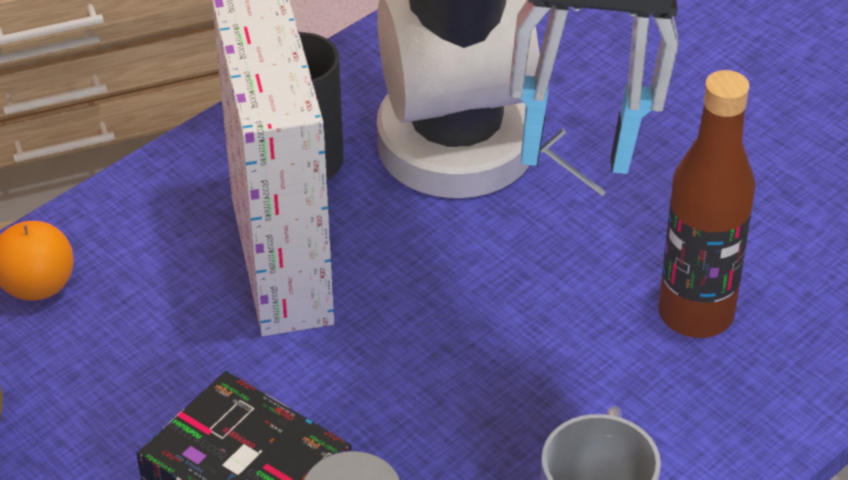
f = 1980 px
Relative to the hex key located at (545, 149), the spot at pixel (594, 348) is further back by 0.8 ft.
The bottle located at (709, 216) lies at roughly 4.7 ft from the camera.
Out of the spot at pixel (53, 80) and the spot at pixel (239, 196), the one further from the camera is the spot at pixel (53, 80).
The z-distance from the camera to the box located at (275, 163) is 4.6 ft.
